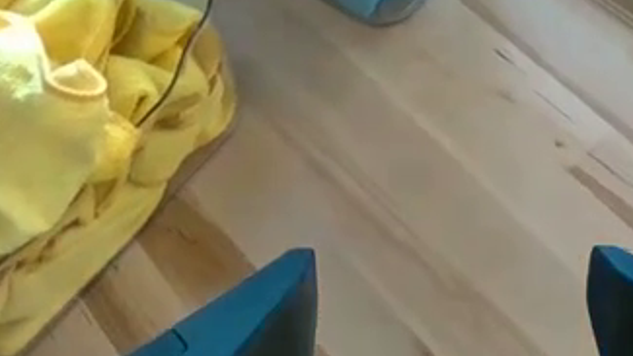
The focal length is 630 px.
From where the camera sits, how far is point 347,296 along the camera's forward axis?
36.5cm

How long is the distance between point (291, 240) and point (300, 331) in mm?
292

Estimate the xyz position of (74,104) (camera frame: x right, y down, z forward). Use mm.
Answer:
(-103, -32, 289)

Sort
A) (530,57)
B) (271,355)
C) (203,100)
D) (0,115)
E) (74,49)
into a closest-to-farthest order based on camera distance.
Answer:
(271,355) < (0,115) < (74,49) < (203,100) < (530,57)

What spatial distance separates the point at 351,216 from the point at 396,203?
28mm

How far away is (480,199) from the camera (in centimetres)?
37.4

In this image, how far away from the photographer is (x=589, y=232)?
0.353m

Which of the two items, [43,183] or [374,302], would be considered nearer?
[43,183]

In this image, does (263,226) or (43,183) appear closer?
(43,183)

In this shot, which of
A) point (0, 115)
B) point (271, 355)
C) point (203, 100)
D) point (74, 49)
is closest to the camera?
point (271, 355)

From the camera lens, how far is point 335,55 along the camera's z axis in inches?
17.15

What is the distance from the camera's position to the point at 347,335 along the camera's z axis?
1.168ft

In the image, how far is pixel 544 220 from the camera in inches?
14.22

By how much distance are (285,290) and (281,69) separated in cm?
36.3

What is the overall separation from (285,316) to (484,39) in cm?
37.3

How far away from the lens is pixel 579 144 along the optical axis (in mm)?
377

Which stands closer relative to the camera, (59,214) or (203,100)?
(59,214)

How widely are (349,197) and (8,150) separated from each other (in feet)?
0.595

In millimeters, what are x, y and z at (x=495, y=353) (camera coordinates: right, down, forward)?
(98, 96, 337)

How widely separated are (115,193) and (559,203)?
255mm

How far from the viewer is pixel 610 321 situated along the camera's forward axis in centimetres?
9.2

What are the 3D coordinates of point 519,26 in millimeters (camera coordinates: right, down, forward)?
(140, -105, 420)

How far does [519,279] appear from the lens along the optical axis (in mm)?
350
